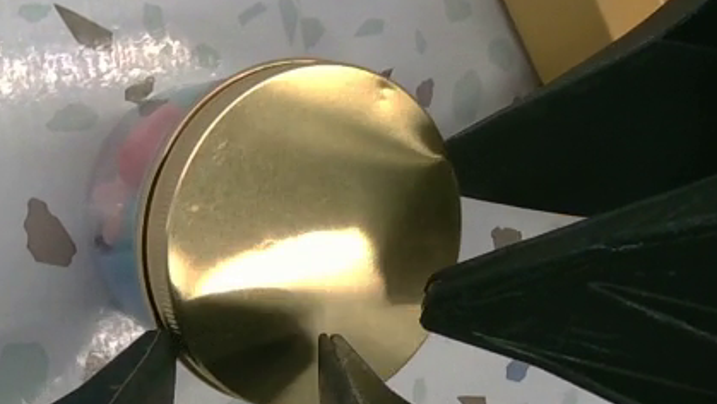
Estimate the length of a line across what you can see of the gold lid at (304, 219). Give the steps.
True span ≈ 7.9 cm
Edge pixels: (232, 392), (367, 71)
Apparent span = √((367 - 232)² + (392 - 71)²) = 348 px
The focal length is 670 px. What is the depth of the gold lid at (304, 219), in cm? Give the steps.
Depth = focal length · true span / apparent span = 670 · 7.9 / 348 = 15.2 cm
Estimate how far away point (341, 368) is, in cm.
11.5
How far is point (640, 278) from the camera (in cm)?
13.0
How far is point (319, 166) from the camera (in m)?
0.150
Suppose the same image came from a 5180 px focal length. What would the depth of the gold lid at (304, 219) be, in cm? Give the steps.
Depth = focal length · true span / apparent span = 5180 · 7.9 / 348 = 117.6 cm
